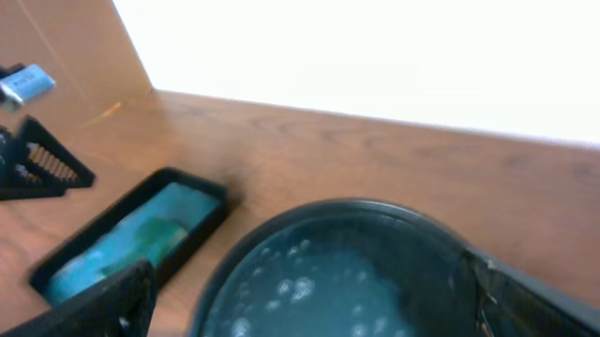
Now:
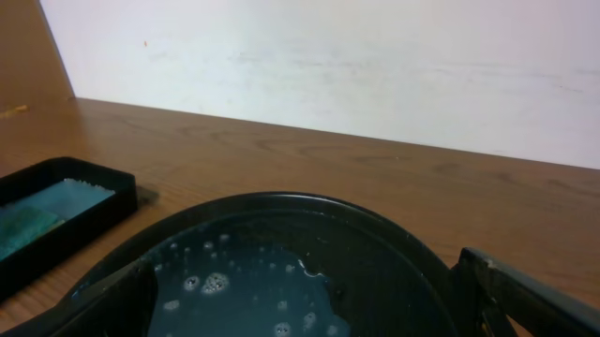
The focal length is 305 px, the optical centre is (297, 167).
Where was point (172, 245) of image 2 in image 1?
[265, 250]
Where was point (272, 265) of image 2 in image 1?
[347, 270]
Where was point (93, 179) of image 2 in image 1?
[192, 184]
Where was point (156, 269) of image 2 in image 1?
[256, 271]
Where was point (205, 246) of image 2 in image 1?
[292, 251]
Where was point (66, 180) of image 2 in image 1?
[171, 183]
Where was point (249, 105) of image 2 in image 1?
[312, 93]
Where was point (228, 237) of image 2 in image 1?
[308, 242]
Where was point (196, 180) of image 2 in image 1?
[273, 180]
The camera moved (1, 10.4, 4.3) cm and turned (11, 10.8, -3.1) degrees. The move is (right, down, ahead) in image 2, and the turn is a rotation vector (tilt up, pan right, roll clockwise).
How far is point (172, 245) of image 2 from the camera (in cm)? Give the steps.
Same point in image 1: (265, 250)
Lens distortion: small
Corrected for the turn = (265, 250) rotated by (-11, -10.8, 3.1) degrees = (193, 319)
Shift in y = 319 - 245 = 74 px
Pixels from centre = 319 - 167 = 152 px
Depth = (focal length * move down - pixels from centre * move ahead) / shift = (305 * 10.4 - 152 * 4.3) / 74 = (3172 - 653.6) / 74 = 2518.4 / 74 = 34.0 cm
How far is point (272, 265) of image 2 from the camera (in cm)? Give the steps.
Same point in image 1: (347, 270)
Lens distortion: small
Corrected for the turn = (347, 270) rotated by (-11, -10.8, 3.1) degrees = (283, 340)
Shift in y = 340 - 265 = 75 px
Pixels from centre = 340 - 167 = 173 px
Depth = (focal length * move down - pixels from centre * move ahead) / shift = (305 * 10.4 - 173 * 4.3) / 75 = (3172 - 743.9) / 75 = 2428.1 / 75 = 32.4 cm
